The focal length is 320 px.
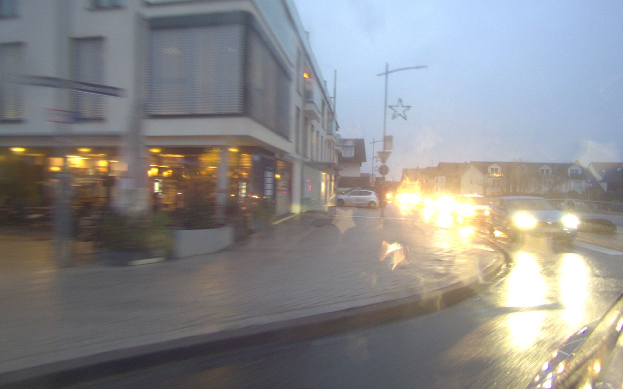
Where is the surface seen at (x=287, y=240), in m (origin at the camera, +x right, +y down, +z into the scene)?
(-0.59, 1.41, 9.60)

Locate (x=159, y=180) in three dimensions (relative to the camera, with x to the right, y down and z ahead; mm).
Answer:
(-5211, -345, 11367)

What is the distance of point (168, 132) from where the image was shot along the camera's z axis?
354 inches

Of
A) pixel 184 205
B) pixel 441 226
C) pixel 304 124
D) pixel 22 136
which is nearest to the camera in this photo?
pixel 184 205

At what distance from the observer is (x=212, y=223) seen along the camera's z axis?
773 centimetres

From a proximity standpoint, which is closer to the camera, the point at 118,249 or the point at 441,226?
the point at 118,249

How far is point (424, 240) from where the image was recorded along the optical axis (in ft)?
32.2

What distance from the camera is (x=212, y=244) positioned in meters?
7.40

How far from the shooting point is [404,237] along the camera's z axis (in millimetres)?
9963

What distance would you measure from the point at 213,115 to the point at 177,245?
3760 mm

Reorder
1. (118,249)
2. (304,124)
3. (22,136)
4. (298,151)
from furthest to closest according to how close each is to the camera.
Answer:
(304,124)
(298,151)
(22,136)
(118,249)

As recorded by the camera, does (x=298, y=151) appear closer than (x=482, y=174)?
Yes

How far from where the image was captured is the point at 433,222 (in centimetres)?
1571

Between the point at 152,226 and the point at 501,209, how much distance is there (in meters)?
12.2

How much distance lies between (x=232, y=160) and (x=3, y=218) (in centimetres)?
922

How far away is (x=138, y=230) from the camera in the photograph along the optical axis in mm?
6075

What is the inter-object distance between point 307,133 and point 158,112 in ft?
41.3

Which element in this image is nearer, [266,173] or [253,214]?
[253,214]

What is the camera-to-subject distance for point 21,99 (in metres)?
10.3

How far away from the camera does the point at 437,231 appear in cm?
1230

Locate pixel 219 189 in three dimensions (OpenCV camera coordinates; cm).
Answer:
(-245, -3, 903)

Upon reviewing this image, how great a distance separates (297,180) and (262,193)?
6123 mm

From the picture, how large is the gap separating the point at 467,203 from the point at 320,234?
1218 cm
